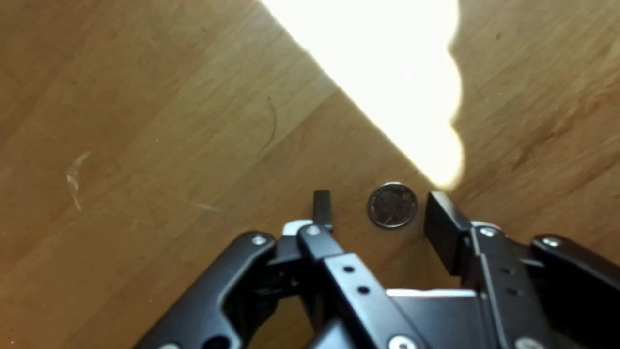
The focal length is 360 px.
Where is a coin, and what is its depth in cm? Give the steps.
Pixel: (393, 201)
Edge pixels: (367, 205), (417, 205)
Apparent span = 417 − 367 = 50 px
True span ≈ 2.4 cm
Distance = focal length × true span / apparent span = 360 × 2.4 / 50 = 17.3 cm
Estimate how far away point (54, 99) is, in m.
0.164
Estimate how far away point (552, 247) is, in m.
0.113
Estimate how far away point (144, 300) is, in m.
0.201
